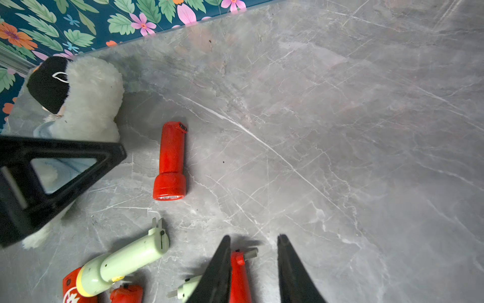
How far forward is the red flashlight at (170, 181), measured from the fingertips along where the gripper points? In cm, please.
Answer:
14.1
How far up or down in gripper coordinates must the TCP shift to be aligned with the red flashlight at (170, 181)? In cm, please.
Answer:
6.7 down
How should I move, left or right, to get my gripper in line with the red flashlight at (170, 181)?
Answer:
left
